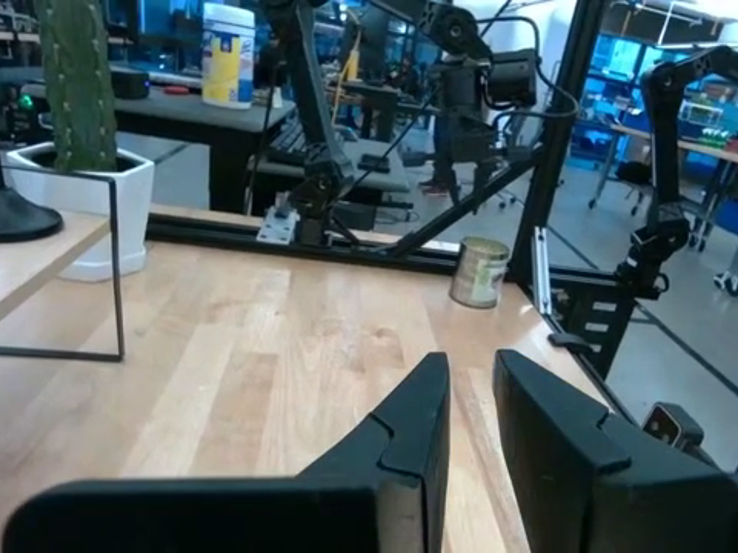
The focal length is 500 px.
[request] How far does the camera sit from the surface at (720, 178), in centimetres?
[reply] The depth is 400.3 cm.
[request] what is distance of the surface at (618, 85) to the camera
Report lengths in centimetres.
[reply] It's roughly 459.8 cm from the lens.
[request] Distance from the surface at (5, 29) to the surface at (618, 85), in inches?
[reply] Close to 213.1 in.
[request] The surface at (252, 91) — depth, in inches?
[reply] The camera is 49.5 in from the surface at (252, 91).
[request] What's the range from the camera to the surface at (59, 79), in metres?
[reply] The depth is 0.582 m.
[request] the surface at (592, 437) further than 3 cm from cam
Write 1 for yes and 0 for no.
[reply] 1
